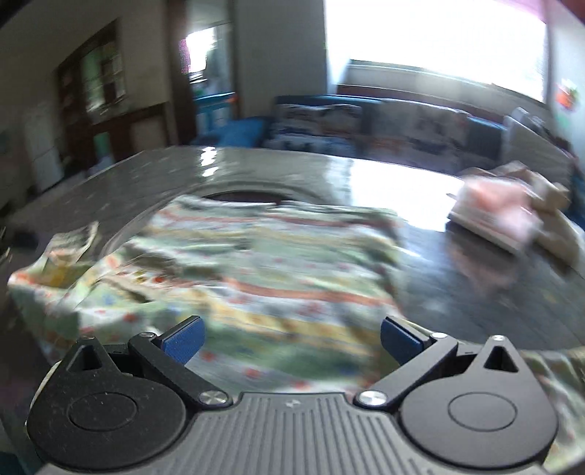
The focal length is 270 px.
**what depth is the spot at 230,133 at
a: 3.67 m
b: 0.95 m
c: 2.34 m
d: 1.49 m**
d

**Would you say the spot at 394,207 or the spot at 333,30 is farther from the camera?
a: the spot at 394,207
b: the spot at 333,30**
b

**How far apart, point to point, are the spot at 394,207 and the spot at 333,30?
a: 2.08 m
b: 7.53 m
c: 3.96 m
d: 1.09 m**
a

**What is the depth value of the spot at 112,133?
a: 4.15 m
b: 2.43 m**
b

